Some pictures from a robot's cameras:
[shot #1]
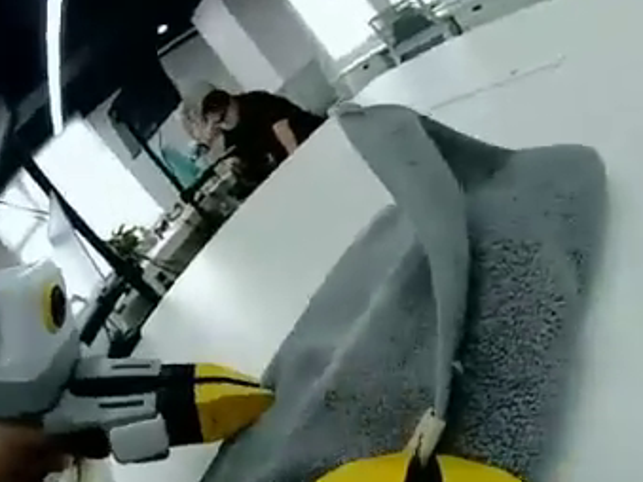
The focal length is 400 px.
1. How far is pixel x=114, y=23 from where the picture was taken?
295.1 centimeters
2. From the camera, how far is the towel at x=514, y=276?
13.7 centimeters
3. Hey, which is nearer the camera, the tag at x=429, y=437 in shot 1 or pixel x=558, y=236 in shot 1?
the tag at x=429, y=437 in shot 1
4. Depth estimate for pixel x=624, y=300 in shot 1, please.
11.7 centimeters
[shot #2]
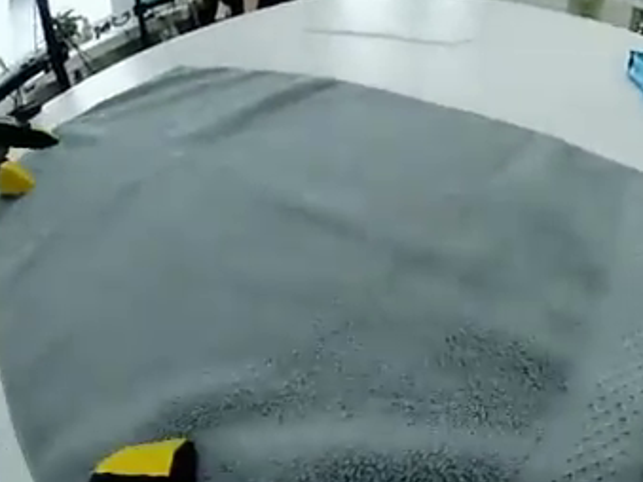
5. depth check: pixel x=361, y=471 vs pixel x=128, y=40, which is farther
pixel x=128, y=40
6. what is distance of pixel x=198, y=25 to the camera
181.9 centimeters
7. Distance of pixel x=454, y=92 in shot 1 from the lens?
51.0 centimeters
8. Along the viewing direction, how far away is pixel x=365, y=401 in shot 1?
13.9 centimeters
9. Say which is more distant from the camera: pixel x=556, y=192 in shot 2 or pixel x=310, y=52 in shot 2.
pixel x=310, y=52 in shot 2
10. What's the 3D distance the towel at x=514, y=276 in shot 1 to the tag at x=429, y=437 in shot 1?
7.0 centimeters
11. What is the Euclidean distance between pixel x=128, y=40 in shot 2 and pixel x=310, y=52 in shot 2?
181.1 centimeters
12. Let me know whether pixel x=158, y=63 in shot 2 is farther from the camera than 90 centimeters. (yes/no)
no
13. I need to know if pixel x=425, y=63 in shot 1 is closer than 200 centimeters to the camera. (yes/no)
yes
